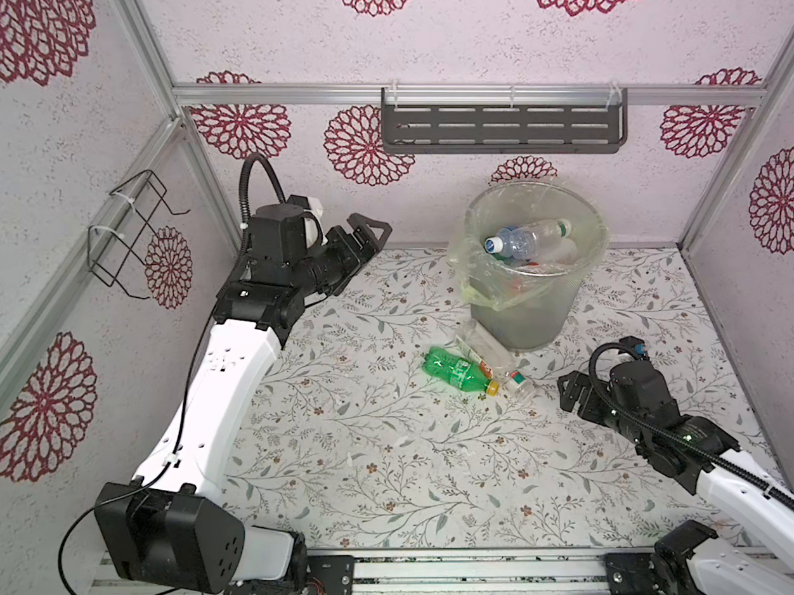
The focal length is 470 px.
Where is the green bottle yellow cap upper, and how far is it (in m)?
(466, 374), 0.931 m
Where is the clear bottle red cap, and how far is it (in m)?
(559, 253), 0.937 m
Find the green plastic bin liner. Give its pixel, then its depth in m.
(487, 279), 0.858 m
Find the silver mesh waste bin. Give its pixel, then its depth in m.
(533, 306), 0.956 m
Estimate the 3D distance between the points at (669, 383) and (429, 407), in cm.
50.5
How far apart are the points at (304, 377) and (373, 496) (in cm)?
29.5
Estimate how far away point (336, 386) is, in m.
0.980
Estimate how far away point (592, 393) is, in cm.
72.7
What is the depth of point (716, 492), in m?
0.532
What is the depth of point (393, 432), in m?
0.919
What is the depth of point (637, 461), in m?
0.880
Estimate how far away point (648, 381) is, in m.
0.603
